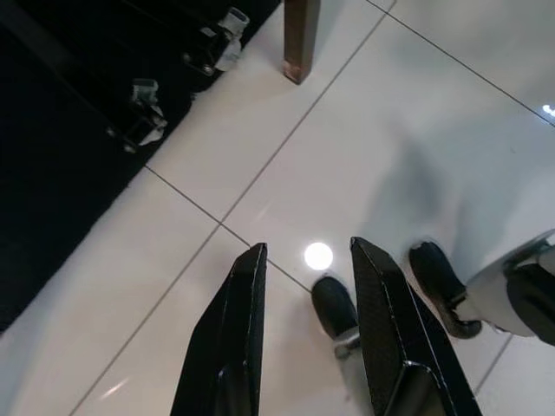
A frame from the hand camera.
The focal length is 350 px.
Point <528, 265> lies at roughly 35.6 cm from the camera.
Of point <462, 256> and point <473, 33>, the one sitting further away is point <473, 33>.
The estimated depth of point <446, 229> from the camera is 70.2 cm.
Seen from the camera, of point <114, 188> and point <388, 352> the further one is point <114, 188>.
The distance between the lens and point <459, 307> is 60.4 cm.
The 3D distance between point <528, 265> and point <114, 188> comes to 68.1 cm.
